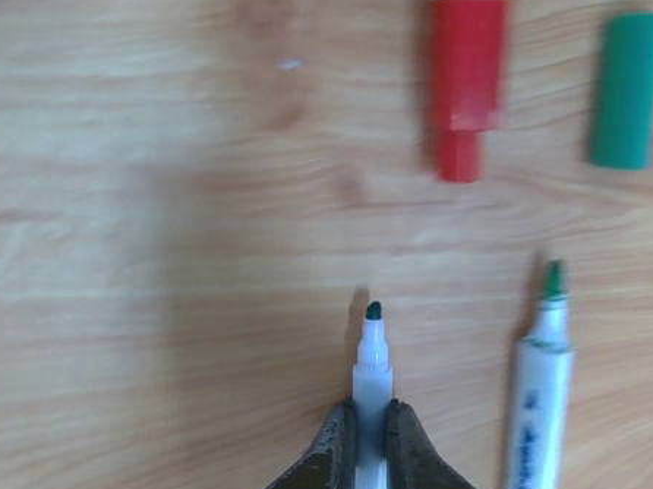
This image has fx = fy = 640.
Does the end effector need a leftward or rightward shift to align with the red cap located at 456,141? right
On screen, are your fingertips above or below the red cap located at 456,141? below
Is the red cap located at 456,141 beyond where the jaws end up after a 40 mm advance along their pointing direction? no
